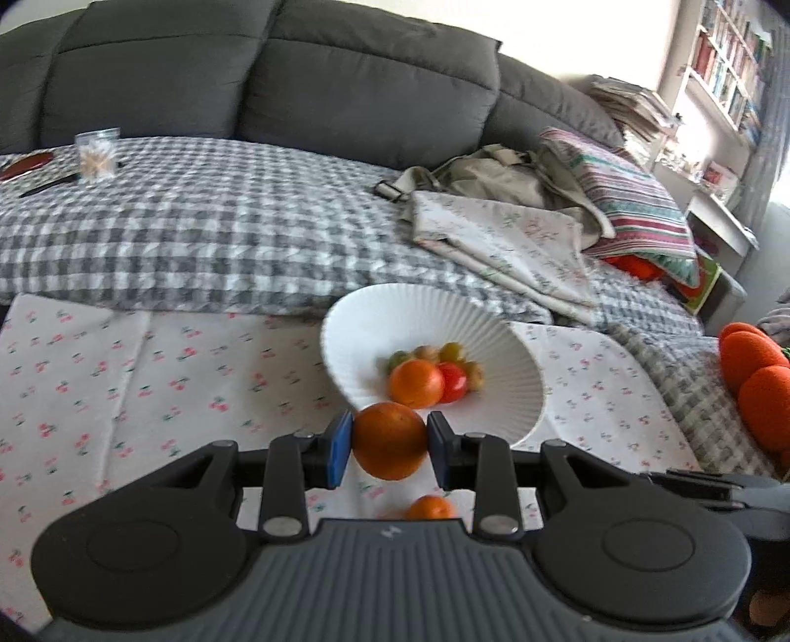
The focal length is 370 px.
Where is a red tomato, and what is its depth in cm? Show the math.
Pixel: (454, 383)
Edges: (452, 363), (453, 402)
Apparent span = √((453 - 452)² + (402 - 363)²) = 39 px
Real span ≈ 3.5 cm
Distance from the camera = focal length · real span / apparent span = 370 · 3.5 / 39 = 33.2 cm
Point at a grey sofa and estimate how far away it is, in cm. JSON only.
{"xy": [247, 74], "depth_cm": 65.1}
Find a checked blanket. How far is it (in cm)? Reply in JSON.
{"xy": [197, 222], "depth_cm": 34.8}
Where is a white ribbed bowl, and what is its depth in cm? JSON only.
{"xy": [375, 316], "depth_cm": 36.9}
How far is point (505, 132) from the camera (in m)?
0.827
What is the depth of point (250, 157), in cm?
60.6
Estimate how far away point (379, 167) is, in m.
0.767
